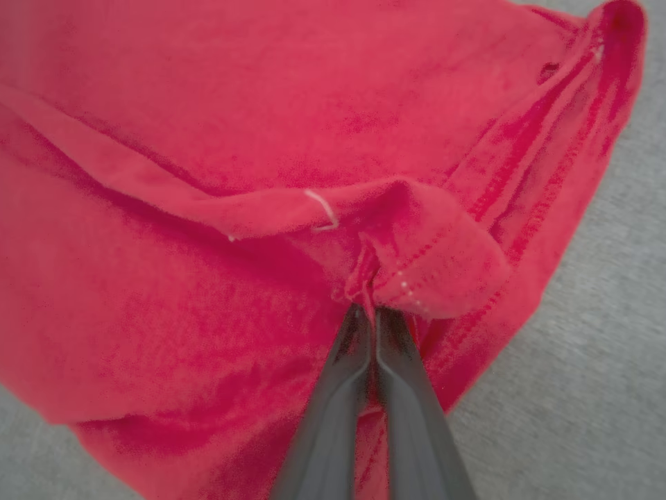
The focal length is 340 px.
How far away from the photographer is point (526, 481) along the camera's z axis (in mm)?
95

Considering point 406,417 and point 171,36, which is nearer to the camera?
point 406,417

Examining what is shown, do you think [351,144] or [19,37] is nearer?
[351,144]

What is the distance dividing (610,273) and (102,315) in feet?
0.56

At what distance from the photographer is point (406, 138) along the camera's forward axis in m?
0.12

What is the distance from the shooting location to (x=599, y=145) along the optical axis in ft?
0.37

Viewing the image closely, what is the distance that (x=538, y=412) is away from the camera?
9.9 cm

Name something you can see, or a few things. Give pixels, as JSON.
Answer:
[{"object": "red hem", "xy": [435, 271]}]

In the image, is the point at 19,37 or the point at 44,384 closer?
the point at 44,384

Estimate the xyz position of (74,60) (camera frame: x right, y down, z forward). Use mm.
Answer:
(-111, -82, 154)

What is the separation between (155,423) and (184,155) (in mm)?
92

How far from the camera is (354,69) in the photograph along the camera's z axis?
0.13 metres

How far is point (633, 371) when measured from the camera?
9.8 cm

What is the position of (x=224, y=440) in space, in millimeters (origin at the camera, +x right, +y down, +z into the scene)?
(-32, 58, 107)

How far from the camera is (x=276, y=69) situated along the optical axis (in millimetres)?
135

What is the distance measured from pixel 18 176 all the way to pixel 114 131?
41 mm

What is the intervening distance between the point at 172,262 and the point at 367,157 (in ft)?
0.25

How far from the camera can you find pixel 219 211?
107 mm
